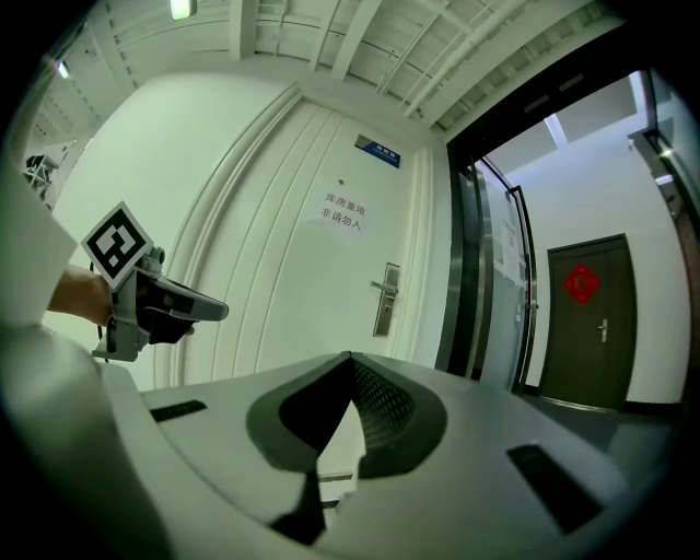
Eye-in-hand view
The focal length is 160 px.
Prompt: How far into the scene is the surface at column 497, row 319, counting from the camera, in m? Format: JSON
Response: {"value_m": 0.721}

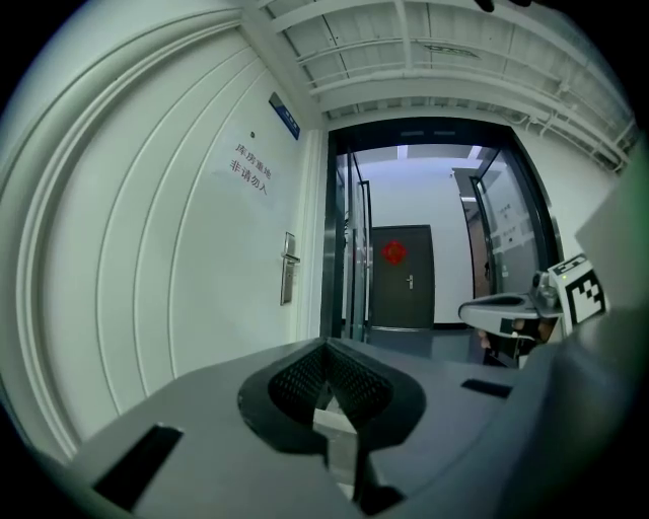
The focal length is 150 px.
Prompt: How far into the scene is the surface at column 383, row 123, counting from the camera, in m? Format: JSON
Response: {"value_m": 1.127}

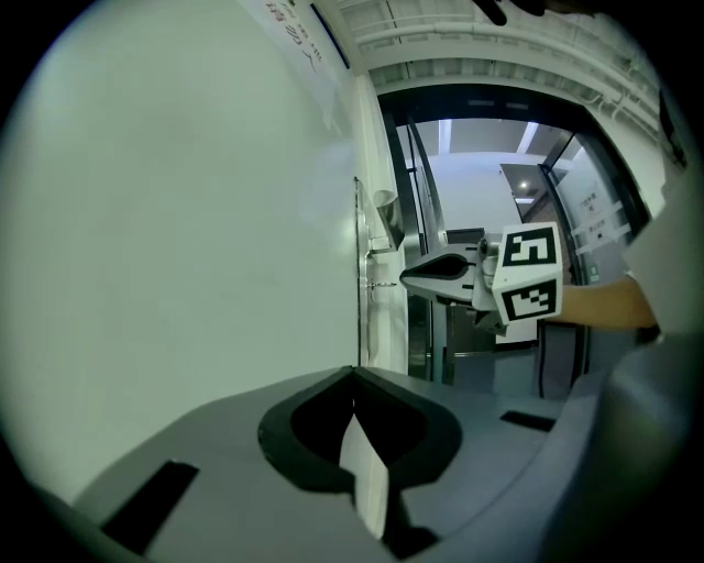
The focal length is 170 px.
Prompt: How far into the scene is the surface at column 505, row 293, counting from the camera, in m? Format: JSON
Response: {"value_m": 0.121}

